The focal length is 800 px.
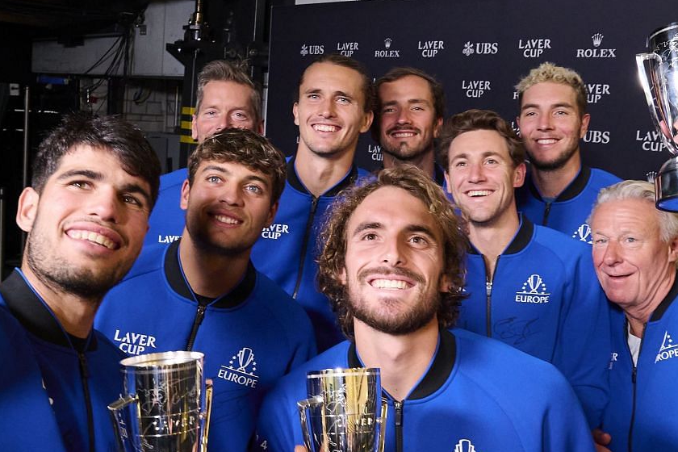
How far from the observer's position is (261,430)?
1.89 meters

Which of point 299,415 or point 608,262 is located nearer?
point 299,415

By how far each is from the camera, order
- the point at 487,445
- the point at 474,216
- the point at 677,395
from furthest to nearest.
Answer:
the point at 474,216 > the point at 677,395 > the point at 487,445

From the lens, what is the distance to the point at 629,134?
12.5 ft

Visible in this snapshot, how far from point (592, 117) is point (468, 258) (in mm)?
1631

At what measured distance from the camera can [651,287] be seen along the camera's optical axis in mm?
2196

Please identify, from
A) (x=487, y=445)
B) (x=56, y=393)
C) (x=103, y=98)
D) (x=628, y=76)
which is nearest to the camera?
(x=56, y=393)

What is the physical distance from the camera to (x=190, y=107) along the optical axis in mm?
6201

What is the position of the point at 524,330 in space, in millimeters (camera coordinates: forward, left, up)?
(2619, -601, -336)

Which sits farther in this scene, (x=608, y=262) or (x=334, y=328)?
(x=334, y=328)

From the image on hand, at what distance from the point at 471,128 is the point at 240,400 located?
1242mm

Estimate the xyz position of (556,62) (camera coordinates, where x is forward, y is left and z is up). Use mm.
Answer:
(4042, -1107, 832)

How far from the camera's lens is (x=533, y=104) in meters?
3.16

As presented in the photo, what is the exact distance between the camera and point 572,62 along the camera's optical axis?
3968mm

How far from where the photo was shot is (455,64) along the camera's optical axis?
4523 mm

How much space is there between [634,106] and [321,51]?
7.29 feet

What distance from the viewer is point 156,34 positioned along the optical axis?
23.9 feet

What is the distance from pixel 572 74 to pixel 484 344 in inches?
67.4

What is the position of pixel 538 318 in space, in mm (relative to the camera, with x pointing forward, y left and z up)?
(2595, -643, -295)

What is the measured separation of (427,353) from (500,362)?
0.15m

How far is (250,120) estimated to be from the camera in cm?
336

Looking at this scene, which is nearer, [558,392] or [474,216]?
[558,392]

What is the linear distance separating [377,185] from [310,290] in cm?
104
